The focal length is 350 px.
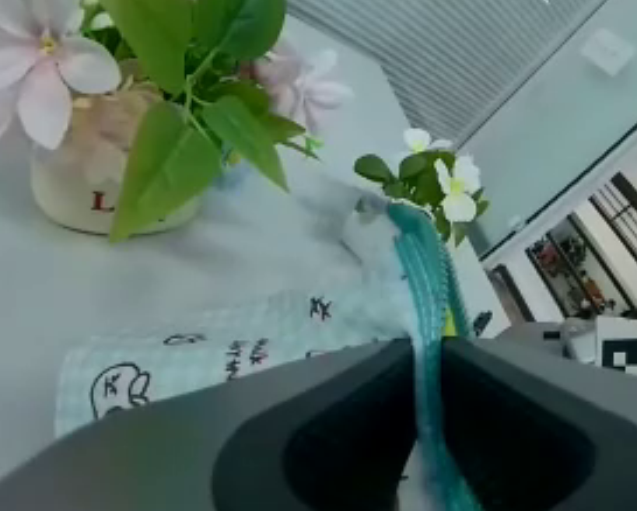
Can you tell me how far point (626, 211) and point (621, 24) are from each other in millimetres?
1187

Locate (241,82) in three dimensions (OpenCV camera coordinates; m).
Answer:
(-0.041, -0.082, 0.163)

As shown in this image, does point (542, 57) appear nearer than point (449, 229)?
No

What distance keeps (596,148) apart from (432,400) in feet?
6.685

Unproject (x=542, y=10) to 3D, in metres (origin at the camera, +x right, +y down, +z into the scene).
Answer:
(0.608, -0.689, 0.695)

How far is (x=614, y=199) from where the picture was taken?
1.702 meters

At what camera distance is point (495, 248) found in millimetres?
2026

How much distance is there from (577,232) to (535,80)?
1.557 metres

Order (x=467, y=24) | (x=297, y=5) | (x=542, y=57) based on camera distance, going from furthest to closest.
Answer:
(x=542, y=57), (x=467, y=24), (x=297, y=5)

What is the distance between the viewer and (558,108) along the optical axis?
62.33 inches

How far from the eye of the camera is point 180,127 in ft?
0.376

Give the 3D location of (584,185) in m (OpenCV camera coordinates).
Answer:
(1.424, -0.329, 1.518)

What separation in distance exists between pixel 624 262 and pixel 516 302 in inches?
29.71

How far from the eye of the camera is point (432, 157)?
0.917ft

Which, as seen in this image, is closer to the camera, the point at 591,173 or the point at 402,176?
the point at 402,176

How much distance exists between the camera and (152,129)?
10.4 centimetres

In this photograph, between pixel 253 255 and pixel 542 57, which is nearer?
pixel 253 255

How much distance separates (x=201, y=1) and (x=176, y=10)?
2.5 cm

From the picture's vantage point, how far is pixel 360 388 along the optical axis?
84 mm

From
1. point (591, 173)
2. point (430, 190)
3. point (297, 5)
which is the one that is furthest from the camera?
point (591, 173)

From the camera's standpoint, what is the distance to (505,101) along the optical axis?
0.968 m

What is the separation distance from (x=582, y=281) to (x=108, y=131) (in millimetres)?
2561

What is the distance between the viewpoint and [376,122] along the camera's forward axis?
577 mm
